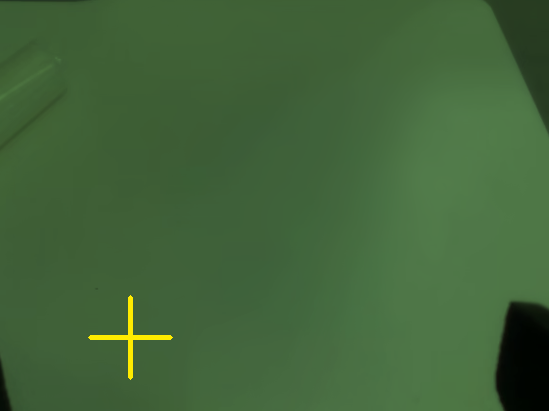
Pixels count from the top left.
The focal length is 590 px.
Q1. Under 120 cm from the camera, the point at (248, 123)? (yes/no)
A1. Yes

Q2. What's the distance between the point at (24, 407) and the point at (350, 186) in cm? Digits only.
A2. 27.4

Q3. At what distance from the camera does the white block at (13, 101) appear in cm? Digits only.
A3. 46.7

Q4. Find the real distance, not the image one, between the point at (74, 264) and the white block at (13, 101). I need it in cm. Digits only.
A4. 14.4

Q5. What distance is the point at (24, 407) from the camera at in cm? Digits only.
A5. 35.7

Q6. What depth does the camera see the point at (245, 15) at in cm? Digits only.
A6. 59.8

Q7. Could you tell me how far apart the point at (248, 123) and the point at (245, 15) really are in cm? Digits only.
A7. 15.0

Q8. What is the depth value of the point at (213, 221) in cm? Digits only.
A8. 44.4

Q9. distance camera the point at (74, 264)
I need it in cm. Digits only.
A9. 41.8

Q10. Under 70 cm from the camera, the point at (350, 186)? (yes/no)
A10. Yes

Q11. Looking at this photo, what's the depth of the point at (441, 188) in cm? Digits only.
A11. 47.1

